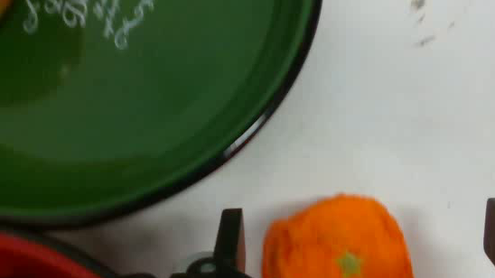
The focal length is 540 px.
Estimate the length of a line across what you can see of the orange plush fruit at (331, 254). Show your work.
Physical size ≈ 5.5 cm
Edges: (262, 262), (405, 246)
Size in pixels = √((405 − 262)² + (262 − 246)²) = 144 px
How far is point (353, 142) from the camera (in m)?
0.243
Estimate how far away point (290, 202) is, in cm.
23.6
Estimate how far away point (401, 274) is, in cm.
18.3
